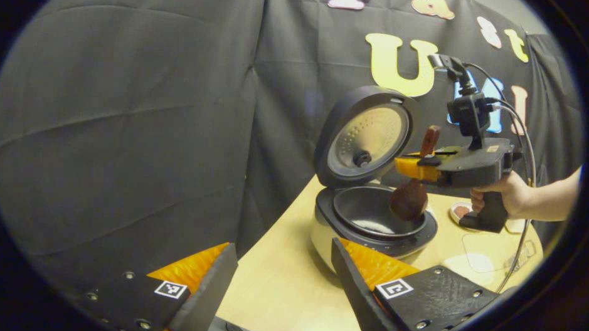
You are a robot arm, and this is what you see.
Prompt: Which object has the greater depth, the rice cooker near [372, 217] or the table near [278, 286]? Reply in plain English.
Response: Comparing the table near [278, 286] and the rice cooker near [372, 217], the more distant object is the rice cooker.

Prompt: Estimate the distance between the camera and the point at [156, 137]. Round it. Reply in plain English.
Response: Relative to the camera, the point at [156, 137] sits at a depth of 0.55 m.

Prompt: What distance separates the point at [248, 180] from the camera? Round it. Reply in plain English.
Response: From where the picture was taken, the point at [248, 180] is about 1.04 m away.

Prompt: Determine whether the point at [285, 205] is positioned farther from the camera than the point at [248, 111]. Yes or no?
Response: Yes.

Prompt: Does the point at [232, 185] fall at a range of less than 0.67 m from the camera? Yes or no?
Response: No.

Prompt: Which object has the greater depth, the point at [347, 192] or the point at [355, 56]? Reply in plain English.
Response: When the point at [347, 192] and the point at [355, 56] are compared by camera distance, the farther is the point at [355, 56].

